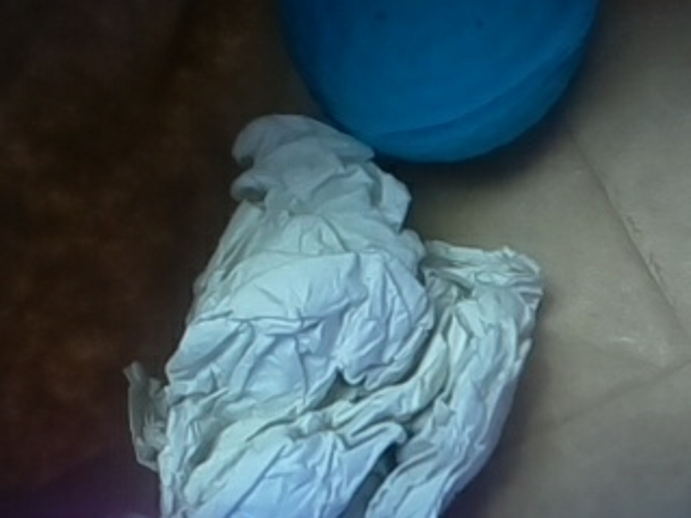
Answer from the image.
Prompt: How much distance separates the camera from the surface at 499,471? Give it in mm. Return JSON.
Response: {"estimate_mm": 106}

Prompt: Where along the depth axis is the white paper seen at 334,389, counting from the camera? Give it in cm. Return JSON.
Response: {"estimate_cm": 8.3}

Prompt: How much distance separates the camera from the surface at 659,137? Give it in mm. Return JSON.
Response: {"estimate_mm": 100}

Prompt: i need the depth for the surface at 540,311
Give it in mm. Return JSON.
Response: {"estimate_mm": 105}

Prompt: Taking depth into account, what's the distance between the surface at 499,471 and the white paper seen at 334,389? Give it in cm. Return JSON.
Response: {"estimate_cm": 3.8}

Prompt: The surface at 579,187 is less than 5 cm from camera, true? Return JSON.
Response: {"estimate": false}

